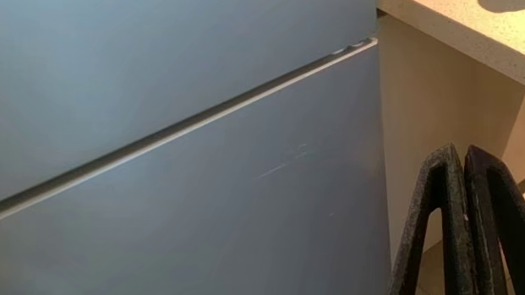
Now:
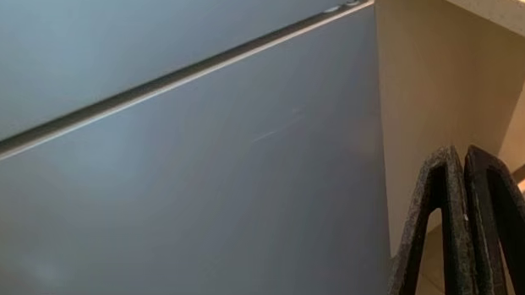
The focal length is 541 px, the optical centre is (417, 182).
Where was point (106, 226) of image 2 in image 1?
[126, 258]
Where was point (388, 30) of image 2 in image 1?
[390, 62]
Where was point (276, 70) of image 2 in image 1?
[285, 109]
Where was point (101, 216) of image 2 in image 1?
[121, 250]
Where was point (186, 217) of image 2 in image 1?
[199, 247]
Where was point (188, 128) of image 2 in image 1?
[203, 166]
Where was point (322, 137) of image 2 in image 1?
[327, 167]
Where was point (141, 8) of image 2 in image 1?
[162, 61]
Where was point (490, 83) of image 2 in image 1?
[488, 106]
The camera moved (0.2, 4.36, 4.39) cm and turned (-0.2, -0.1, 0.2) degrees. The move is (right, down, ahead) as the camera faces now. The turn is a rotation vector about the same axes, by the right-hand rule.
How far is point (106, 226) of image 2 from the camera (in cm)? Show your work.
Match in image 1: (126, 258)
Lens distortion: small
Corrected for the turn = (126, 258) rotated by (0.2, 0.1, -0.2) degrees = (128, 257)
Parallax in y = 257 - 226 = 31 px
Pixels from centre = 257 - 182 = 75 px
Depth = (focal length * move down - pixels from centre * move ahead) / parallax = (541 * 4.36 - 75 * 4.39) / 31 = (2358.76 - 329.25) / 31 = 2029.51 / 31 = 65.5 cm
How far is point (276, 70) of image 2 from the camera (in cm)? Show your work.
Match in image 1: (285, 109)
Lens distortion: small
Corrected for the turn = (285, 109) rotated by (0.2, 0.1, -0.2) degrees = (286, 108)
Parallax in y = 108 - 70 = 38 px
Pixels from centre = 108 - 182 = -74 px
Depth = (focal length * move down - pixels from centre * move ahead) / parallax = (541 * 4.36 - (-74) * 4.39) / 38 = (2358.76 - (-324.86)) / 38 = 2683.62 / 38 = 70.6 cm
